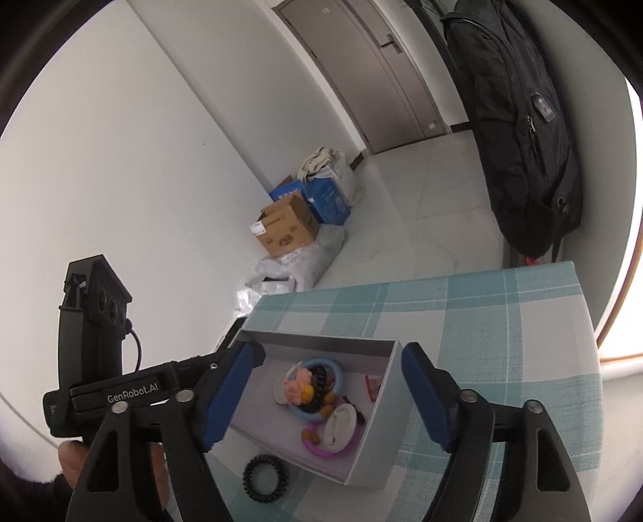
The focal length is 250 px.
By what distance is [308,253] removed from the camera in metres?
1.14

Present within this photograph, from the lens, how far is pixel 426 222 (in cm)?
105.6

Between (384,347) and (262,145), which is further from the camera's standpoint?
(262,145)

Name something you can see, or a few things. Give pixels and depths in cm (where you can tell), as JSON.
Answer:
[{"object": "purple ring", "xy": [320, 452]}, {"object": "white disc", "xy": [340, 427], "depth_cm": 16.5}]

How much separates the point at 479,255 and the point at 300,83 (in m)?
1.98

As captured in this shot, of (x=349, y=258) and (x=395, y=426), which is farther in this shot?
(x=349, y=258)

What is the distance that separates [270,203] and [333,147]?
0.99 meters

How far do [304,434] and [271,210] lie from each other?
3.801ft

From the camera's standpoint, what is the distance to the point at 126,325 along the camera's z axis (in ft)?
0.57

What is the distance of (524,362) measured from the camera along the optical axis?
0.442ft

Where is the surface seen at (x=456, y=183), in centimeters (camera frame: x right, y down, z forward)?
(70.4, -52.5, 115.5)

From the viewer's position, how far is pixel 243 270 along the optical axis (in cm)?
120.3

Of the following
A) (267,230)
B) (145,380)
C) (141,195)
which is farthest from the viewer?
(267,230)

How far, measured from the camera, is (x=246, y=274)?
121.5cm

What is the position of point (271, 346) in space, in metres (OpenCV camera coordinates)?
(-0.060, 0.072, 0.253)

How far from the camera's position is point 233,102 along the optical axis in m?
1.15

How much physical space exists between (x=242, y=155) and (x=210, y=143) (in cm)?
22.7

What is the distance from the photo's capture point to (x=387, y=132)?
2066mm
